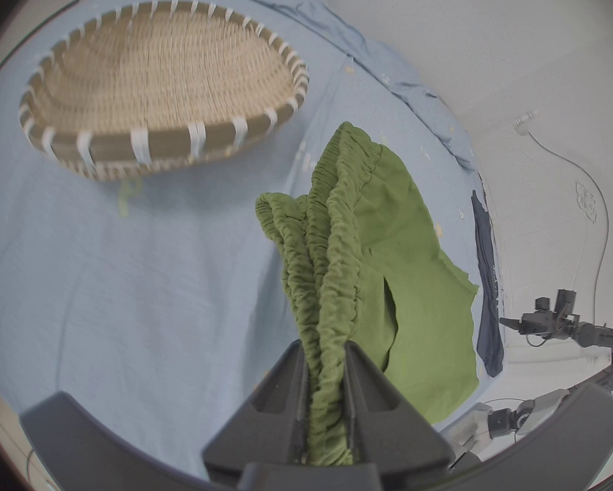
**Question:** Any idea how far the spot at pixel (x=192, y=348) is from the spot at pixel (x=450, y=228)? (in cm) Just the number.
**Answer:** 54.6

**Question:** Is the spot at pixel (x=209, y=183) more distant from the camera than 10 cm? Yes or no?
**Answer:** Yes.

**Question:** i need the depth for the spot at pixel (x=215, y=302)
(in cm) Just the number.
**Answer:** 14.3

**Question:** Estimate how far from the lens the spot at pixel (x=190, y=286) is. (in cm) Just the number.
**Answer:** 13.7

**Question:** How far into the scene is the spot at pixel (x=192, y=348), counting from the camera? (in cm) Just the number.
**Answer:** 12.6

